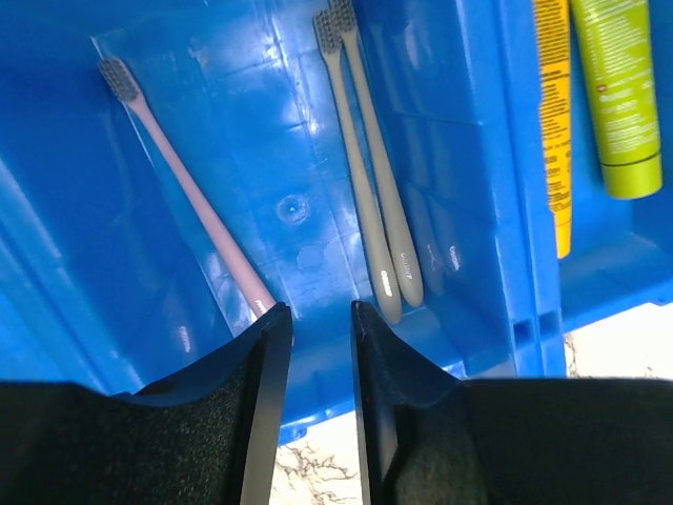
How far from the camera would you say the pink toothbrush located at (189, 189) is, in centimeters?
about 21.8 centimeters
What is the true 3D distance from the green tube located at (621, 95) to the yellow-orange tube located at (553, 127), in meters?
about 0.043 meters
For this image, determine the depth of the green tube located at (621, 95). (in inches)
about 8.7 inches
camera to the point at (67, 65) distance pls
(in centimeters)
about 16.2 centimeters
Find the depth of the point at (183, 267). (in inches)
about 8.5 inches
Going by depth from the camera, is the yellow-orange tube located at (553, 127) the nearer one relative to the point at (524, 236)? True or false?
false
